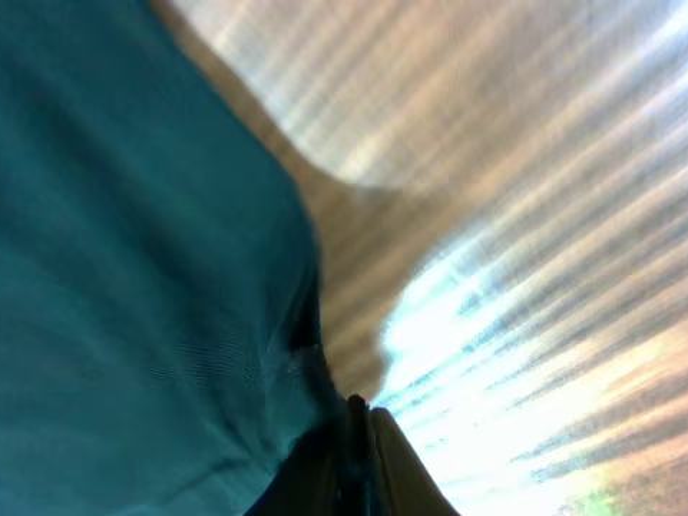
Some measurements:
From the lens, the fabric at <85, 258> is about 10.6 cm away.
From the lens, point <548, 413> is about 11.7 cm away.
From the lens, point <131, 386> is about 13.0 cm away.
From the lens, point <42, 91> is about 8.6 cm away.
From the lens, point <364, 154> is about 8.7 cm away.
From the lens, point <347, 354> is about 11.5 cm away.
